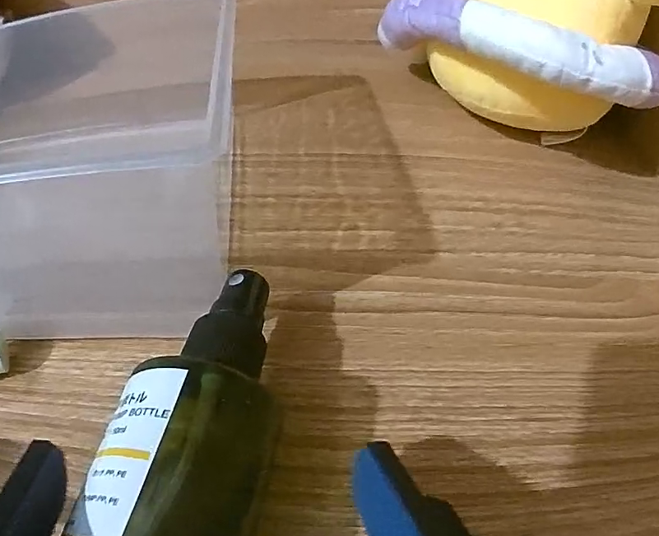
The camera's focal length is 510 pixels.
Ranking the spray bottle at 182,477 and the table at 504,305 by depth, the farther comes out as the table.
Depth comparison of the point at 425,90 and the storage box at 17,239: the farther is the point at 425,90.
The depth of the point at 521,294 is 18.6 centimetres.
Between the point at 215,379 and the point at 186,231, the lens is nearest to the point at 215,379.
Seen from the camera, the point at 349,221 lies at a depth of 20.8 centimetres.
Relative to the camera, the point at 480,21 sits at a depth of 19.1 centimetres.
